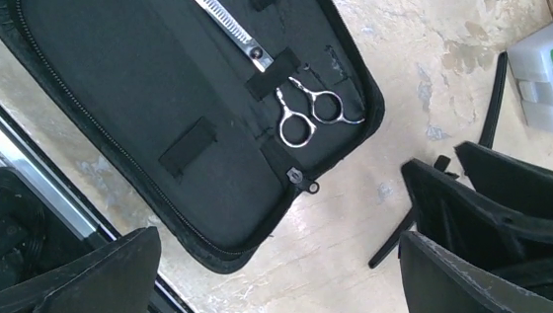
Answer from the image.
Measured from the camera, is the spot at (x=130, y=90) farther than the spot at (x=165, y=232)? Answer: Nope
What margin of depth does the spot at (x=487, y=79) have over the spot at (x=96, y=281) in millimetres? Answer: About 274 mm
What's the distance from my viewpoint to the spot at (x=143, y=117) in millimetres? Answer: About 257 mm
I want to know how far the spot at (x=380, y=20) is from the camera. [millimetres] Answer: About 333 mm
